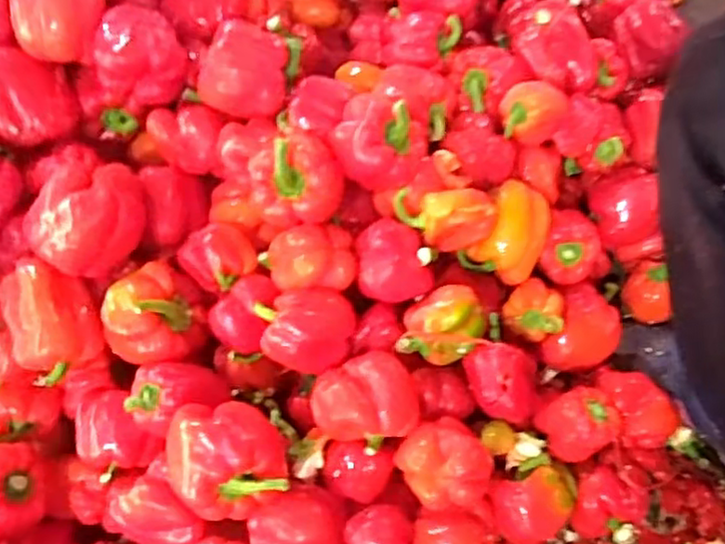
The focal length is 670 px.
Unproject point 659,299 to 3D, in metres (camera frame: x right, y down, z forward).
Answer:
(0.322, 0.030, 0.697)

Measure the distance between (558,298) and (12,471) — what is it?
53.8 centimetres

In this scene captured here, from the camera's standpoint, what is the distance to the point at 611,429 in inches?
23.34

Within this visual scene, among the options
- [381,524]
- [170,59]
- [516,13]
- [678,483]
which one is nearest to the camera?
[381,524]

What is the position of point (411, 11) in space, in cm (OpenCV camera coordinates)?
(5.3, -26.9, 72.1)

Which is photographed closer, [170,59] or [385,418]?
[385,418]

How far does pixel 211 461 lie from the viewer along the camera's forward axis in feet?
1.711

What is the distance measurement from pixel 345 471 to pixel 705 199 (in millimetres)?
380

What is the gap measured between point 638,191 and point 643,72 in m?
0.148

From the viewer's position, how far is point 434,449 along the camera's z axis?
565 mm

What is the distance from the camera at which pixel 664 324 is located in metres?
0.703

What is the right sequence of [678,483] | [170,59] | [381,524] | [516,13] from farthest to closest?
[516,13] > [170,59] > [678,483] > [381,524]

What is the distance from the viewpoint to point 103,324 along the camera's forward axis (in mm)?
647

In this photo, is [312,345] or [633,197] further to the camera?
[633,197]

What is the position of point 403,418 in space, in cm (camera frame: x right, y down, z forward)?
(3.6, 12.7, 57.0)

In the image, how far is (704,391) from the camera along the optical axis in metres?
0.570

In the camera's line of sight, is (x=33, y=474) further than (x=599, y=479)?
Yes

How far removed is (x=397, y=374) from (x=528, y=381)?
4.78 inches

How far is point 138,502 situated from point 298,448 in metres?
0.140

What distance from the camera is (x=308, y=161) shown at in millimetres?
606

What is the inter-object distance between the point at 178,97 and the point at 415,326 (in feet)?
1.109

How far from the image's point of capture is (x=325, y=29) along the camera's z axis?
2.659 ft

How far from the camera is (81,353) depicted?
0.643m
